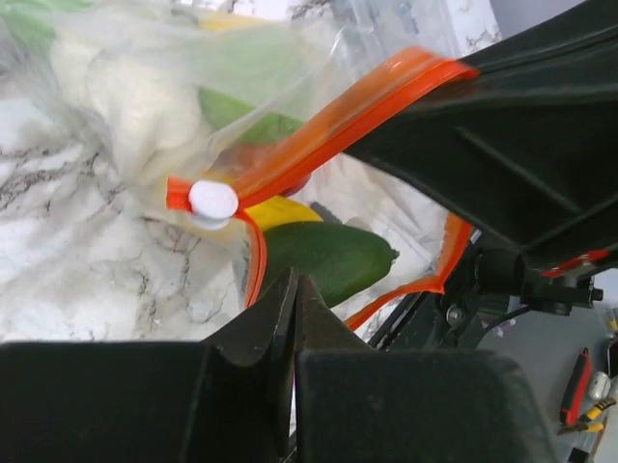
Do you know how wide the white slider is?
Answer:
Maybe 0.015 metres.
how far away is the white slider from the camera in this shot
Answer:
Approximately 0.121 metres.
